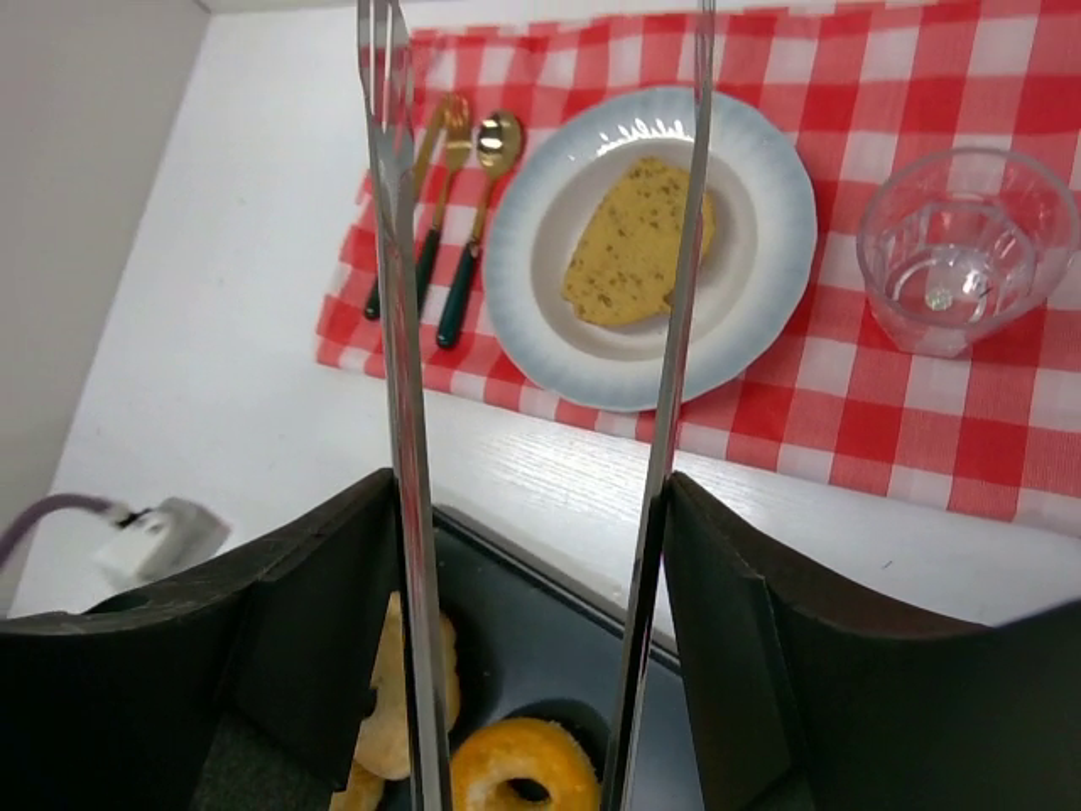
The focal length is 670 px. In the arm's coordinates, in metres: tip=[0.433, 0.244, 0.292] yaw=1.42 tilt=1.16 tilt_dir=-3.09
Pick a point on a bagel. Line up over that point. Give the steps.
Bagel: at (380, 751)
Where the gripper would land: (742, 534)
Gap right in the image ≈ -0.221 m
Gap up in the image ≈ -0.131 m
Image right, in the arm's axes = (cos(yaw), sin(yaw)) = (cos(1.42), sin(1.42)) = (0.150, 0.989)
Image up, in the arm's axes = (-sin(yaw), cos(yaw)) = (-0.989, 0.150)
Move = gap right × image right + gap up × image up = -0.221 × (0.150, 0.989) + (-0.131) × (-0.989, 0.150) = (0.096, -0.238) m
Goal = tip + move = (0.433, 0.244) + (0.096, -0.238) = (0.529, 0.006) m
Length of the move = √(0.096² + (-0.238)²) = 0.257 m
Lined up to begin with (within 0.02 m)? 0.257 ≥ 0.02, so no
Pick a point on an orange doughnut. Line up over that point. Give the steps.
Orange doughnut: at (534, 751)
Where the gripper would land: (742, 534)
Gap right in the image ≈ -0.120 m
Gap up in the image ≈ -0.121 m
Image right, in the arm's axes = (cos(yaw), sin(yaw)) = (cos(1.42), sin(1.42)) = (0.150, 0.989)
Image up, in the arm's axes = (-sin(yaw), cos(yaw)) = (-0.989, 0.150)
Move = gap right × image right + gap up × image up = -0.120 × (0.150, 0.989) + (-0.121) × (-0.989, 0.150) = (0.102, -0.137) m
Goal = tip + move = (0.433, 0.244) + (0.102, -0.137) = (0.535, 0.107) m
Length of the move = √(0.102² + (-0.137)²) = 0.171 m
Lined up to begin with (within 0.02 m)? 0.171 ≥ 0.02, so no
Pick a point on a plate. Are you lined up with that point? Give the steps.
Plate: at (755, 266)
Where the gripper would land: (742, 534)
Gap right in the image ≈ 0.023 m
Gap up in the image ≈ 0.149 m
Image right, in the arm's axes = (cos(yaw), sin(yaw)) = (cos(1.42), sin(1.42)) = (0.150, 0.989)
Image up, in the arm's axes = (-sin(yaw), cos(yaw)) = (-0.989, 0.150)
Move = gap right × image right + gap up × image up = 0.023 × (0.150, 0.989) + 0.149 × (-0.989, 0.150) = (-0.144, 0.045) m
Goal = tip + move = (0.433, 0.244) + (-0.144, 0.045) = (0.289, 0.289) m
Length of the move = √((-0.144)² + 0.045²) = 0.151 m
Lined up (within 0.02 m)? 0.151 ≥ 0.02, so no
